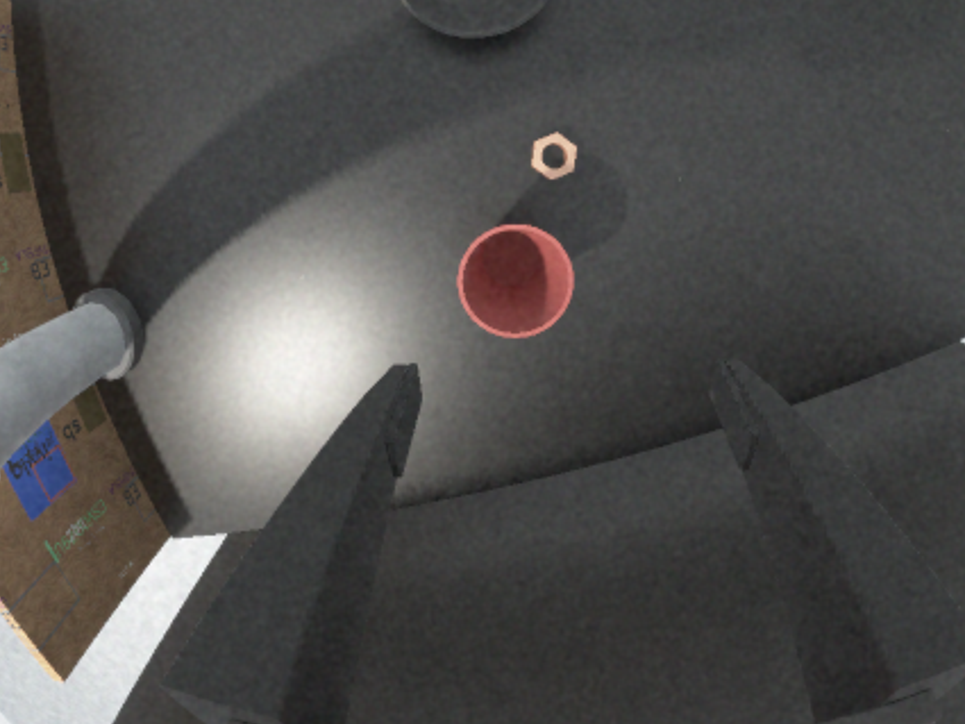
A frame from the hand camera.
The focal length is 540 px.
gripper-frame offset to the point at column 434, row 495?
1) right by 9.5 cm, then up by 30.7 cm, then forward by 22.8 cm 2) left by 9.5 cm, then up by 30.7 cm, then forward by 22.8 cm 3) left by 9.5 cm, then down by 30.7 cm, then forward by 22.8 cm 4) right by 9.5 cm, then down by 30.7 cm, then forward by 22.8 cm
3)
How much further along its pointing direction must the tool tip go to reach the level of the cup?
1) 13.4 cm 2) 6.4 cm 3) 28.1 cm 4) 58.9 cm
3)
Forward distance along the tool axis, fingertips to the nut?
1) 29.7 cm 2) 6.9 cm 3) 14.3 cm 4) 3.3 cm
1)
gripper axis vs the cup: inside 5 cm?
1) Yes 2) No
2)
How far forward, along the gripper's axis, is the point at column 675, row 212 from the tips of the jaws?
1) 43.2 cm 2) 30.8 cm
2)
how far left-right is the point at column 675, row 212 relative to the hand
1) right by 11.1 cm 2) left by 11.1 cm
1)
